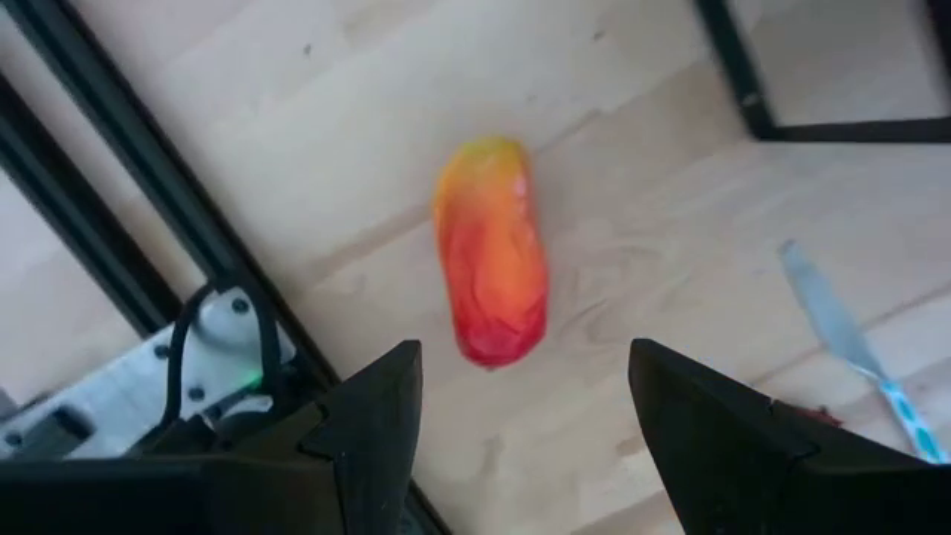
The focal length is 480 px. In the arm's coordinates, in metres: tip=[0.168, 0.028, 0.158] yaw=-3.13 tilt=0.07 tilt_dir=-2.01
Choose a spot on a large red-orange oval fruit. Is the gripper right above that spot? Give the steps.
Large red-orange oval fruit: at (483, 208)
Going straight down, the gripper lands at: (493, 239)
Offset right in the picture ≈ -0.005 m
Offset up in the picture ≈ 0.013 m
Picture right, in the arm's axes = (cos(yaw), sin(yaw)) = (cos(-3.13), sin(-3.13)) = (-1.000, -0.012)
Picture up, in the arm's axes = (-sin(yaw), cos(yaw)) = (0.012, -1.000)
Move = offset right × picture right + offset up × picture up = -0.005 × (-1.000, -0.012) + 0.013 × (0.012, -1.000) = (0.005, -0.013) m
Goal = tip + move = (0.168, 0.028) + (0.005, -0.013) = (0.173, 0.015) m
Length of the move = √(0.005² + (-0.013)²) = 0.014 m
Lined up (within 0.02 m)? 0.014 < 0.02, so yes
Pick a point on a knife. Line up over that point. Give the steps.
Knife: at (837, 329)
Going straight down, the gripper lands at: (493, 239)
Offset right in the picture ≈ 0.215 m
Offset up in the picture ≈ -0.068 m
Picture right, in the arm's axes = (cos(yaw), sin(yaw)) = (cos(-3.13), sin(-3.13)) = (-1.000, -0.012)
Picture up, in the arm's axes = (-sin(yaw), cos(yaw)) = (0.012, -1.000)
Move = offset right × picture right + offset up × picture up = 0.215 × (-1.000, -0.012) + (-0.068) × (0.012, -1.000) = (-0.216, 0.065) m
Goal = tip + move = (0.168, 0.028) + (-0.216, 0.065) = (-0.048, 0.093) m
Length of the move = √((-0.216)² + 0.065²) = 0.226 m
Already lined up (within 0.02 m)? 0.226 ≥ 0.02, so no
